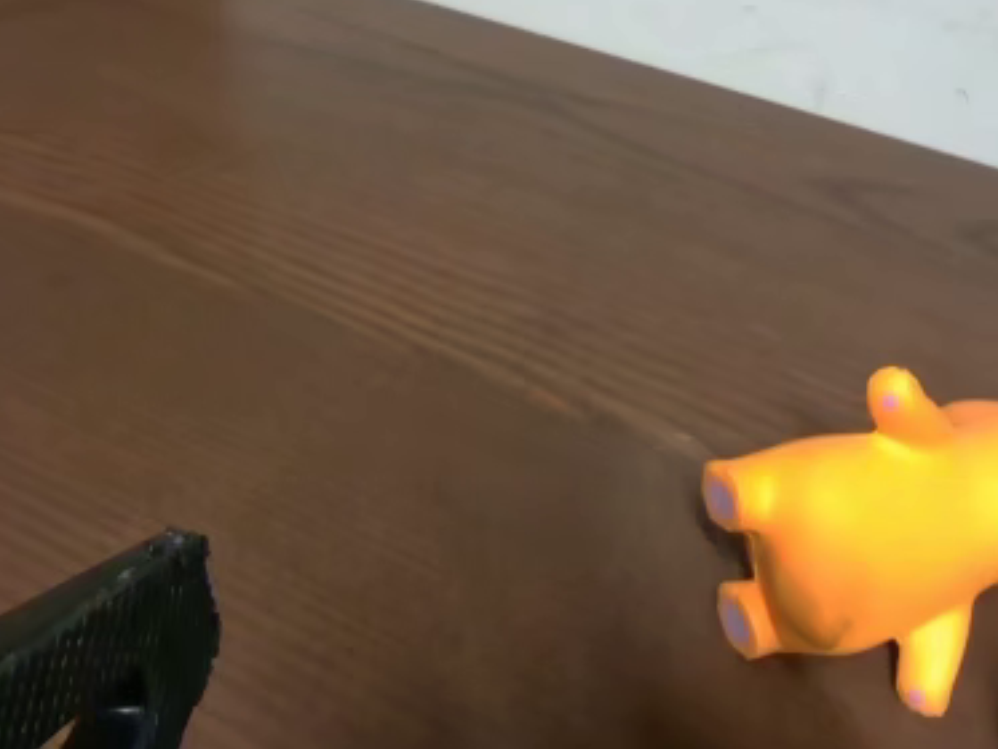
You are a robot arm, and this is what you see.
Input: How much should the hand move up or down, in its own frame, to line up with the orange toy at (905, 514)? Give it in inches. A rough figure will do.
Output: down by 4 in
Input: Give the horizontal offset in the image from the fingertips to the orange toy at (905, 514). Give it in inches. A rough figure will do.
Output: right by 3 in
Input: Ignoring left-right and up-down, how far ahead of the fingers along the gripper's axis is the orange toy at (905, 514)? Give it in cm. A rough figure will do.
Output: 12 cm
